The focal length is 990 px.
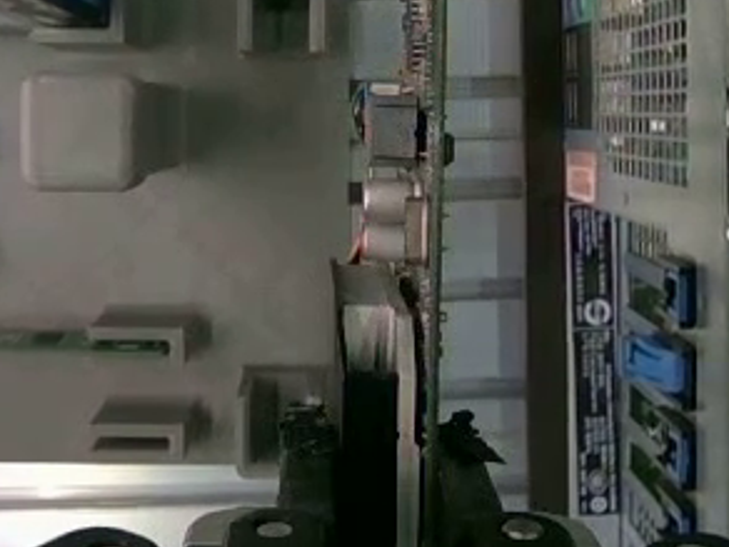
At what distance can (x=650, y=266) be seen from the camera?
291mm

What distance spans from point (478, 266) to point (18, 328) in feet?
0.600

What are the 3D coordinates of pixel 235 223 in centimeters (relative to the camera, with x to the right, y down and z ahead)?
(-5.0, -2.0, 38.5)

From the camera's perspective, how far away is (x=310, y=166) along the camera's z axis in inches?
15.04

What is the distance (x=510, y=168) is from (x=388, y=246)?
0.247 meters

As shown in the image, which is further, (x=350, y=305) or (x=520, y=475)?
(x=520, y=475)

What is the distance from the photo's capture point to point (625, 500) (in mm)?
389

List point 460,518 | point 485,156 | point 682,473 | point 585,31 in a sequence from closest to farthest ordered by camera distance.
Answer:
point 460,518 < point 682,473 < point 585,31 < point 485,156

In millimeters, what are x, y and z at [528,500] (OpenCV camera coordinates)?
(64, 88, 400)

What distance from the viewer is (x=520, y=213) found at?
15.45 inches

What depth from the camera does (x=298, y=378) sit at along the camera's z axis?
0.386 m

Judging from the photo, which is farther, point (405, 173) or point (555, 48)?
point (555, 48)

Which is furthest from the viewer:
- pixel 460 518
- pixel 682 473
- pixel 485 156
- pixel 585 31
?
pixel 485 156

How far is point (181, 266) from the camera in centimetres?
38.7

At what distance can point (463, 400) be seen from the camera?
1.327 feet

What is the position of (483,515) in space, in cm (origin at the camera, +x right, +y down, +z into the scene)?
(1.4, 2.8, 11.8)

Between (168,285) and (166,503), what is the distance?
0.290 ft

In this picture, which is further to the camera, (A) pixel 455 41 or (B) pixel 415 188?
(A) pixel 455 41

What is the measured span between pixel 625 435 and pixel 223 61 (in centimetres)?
21.1

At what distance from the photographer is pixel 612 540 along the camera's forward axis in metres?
0.394

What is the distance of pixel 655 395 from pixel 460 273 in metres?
0.131

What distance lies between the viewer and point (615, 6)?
301mm

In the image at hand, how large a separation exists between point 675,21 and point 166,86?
0.644 feet
